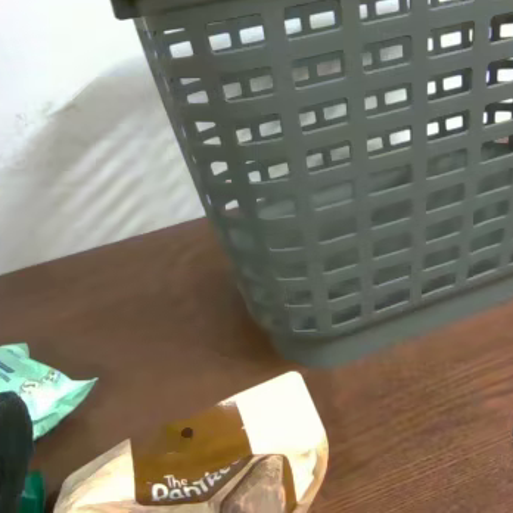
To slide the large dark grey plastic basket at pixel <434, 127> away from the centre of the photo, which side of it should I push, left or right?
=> left
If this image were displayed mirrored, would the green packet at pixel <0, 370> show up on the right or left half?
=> right
